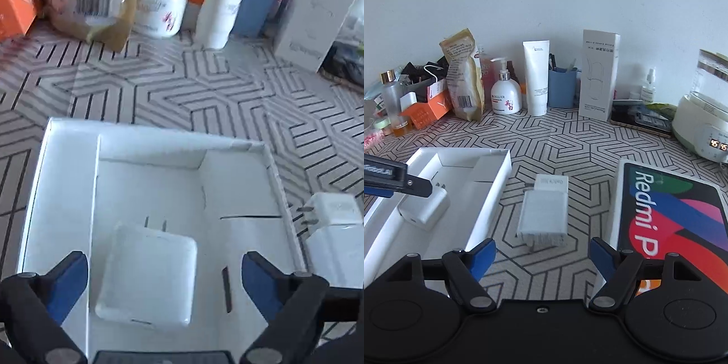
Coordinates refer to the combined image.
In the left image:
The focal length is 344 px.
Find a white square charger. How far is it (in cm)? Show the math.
Pixel: (147, 278)
Endpoints: (104, 269), (194, 287)
Apparent size = sqrt((194 - 104)**2 + (287 - 269)**2) = 92 px
Physical size ~ 5.2 cm
Depth = focal length * physical size / apparent size = 344 * 5.2 / 92 = 19.4 cm
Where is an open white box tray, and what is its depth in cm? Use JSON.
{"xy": [61, 188], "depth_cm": 20.6}
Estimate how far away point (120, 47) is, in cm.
36.0
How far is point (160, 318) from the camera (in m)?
0.172
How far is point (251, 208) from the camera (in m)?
0.228
